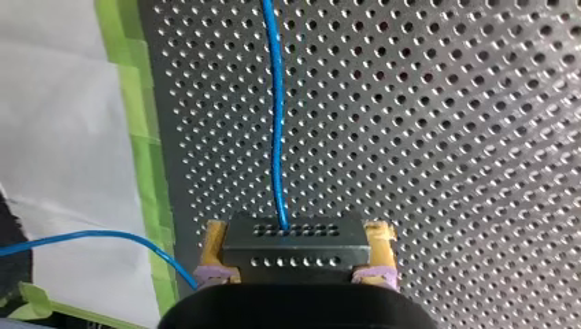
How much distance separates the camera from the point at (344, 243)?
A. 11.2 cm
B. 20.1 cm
A

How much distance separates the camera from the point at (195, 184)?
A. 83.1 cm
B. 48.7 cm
B

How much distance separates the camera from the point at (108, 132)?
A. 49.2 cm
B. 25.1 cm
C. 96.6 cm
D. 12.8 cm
A

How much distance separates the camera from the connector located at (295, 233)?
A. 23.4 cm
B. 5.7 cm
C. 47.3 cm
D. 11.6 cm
D

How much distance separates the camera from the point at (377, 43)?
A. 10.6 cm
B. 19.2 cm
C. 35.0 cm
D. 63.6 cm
C

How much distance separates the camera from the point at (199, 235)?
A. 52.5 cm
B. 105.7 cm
A

